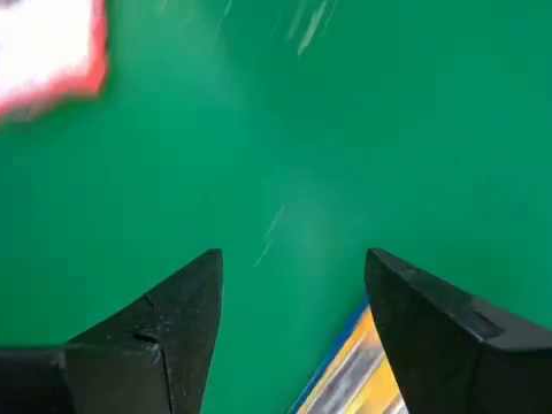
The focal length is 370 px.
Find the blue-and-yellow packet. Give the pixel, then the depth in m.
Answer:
(362, 368), 0.192 m

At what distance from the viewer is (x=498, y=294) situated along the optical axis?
0.596 feet

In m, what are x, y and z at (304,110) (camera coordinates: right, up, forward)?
(0.017, 0.059, 0.231)

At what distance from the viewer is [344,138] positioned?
22.0cm

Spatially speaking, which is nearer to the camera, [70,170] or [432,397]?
[432,397]

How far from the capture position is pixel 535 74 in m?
0.188

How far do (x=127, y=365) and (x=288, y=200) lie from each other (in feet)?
0.598

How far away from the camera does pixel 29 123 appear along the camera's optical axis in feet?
1.075

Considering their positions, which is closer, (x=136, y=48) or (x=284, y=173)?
(x=284, y=173)

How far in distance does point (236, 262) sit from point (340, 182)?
8.1cm

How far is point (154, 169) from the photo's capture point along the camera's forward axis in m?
0.268

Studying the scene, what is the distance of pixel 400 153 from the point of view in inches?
8.15

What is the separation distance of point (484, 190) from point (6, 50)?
1.223ft

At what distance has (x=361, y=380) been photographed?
0.191 m

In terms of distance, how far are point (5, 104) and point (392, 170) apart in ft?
1.013

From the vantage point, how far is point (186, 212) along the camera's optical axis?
253 millimetres

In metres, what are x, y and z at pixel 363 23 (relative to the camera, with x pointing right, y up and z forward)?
(0.052, 0.109, 0.224)

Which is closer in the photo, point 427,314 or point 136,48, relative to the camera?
point 427,314
